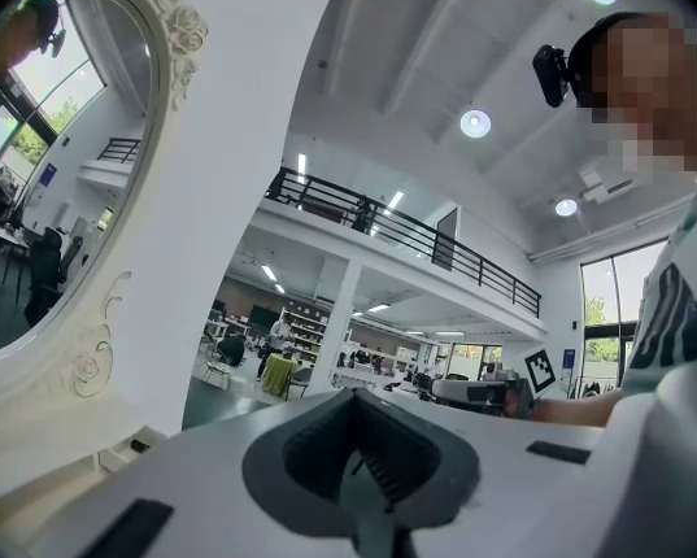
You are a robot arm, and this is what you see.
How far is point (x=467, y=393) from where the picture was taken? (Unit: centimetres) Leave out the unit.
20.9
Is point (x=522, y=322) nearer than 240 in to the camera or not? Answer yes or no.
Yes.
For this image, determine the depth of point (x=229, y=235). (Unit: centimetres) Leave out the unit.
80.4
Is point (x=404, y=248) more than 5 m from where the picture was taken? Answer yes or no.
No.
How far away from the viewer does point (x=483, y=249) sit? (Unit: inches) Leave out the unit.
162.7
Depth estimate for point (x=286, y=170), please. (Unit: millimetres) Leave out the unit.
3326
